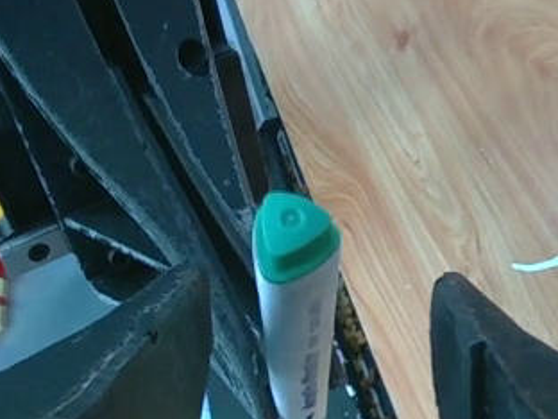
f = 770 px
Depth reading at the spot at pixel (27, 187)? No need to be exact.
Answer: Depth: 21 cm.
Depth reading at the spot at pixel (278, 321)? No need to be exact.
Answer: Depth: 13 cm.
Depth reading at the spot at pixel (194, 17)? No need to be exact.
Answer: Depth: 18 cm.
